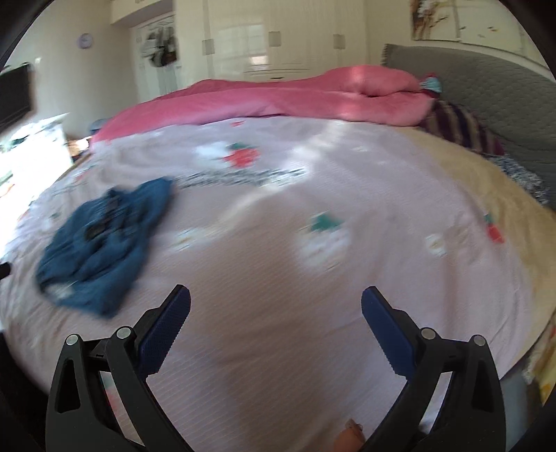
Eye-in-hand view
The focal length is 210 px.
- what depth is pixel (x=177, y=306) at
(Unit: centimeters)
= 8.9
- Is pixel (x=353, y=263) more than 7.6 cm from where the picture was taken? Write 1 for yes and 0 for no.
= 1
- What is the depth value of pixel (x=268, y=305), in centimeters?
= 15.9
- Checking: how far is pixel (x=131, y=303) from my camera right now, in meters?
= 0.159
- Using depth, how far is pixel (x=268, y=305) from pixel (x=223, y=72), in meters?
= 2.810
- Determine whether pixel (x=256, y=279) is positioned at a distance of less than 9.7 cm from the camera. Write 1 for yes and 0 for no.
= 0
